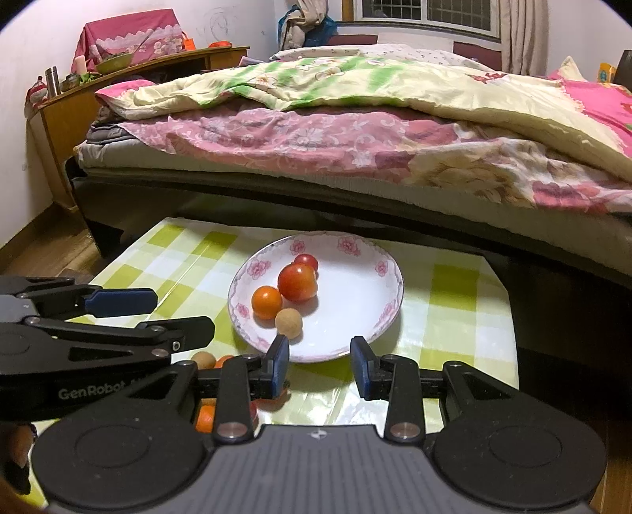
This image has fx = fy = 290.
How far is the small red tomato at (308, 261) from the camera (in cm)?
32.6
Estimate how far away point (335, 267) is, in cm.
35.0
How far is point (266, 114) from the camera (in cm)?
35.8
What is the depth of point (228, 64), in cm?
143.5
